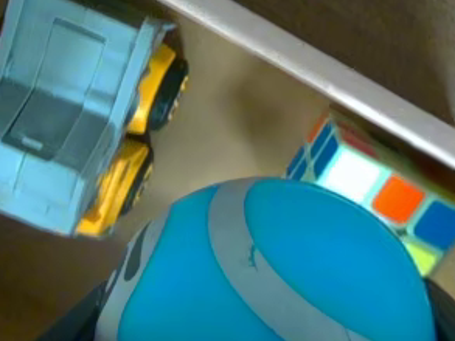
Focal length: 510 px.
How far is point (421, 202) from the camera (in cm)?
17.9
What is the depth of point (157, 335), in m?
0.07
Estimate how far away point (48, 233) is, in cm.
25.0
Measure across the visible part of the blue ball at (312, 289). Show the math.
Physical size ≈ 5.1 cm
Edges: (109, 289), (426, 289)
Size in the image = 426 - 109 = 317 px
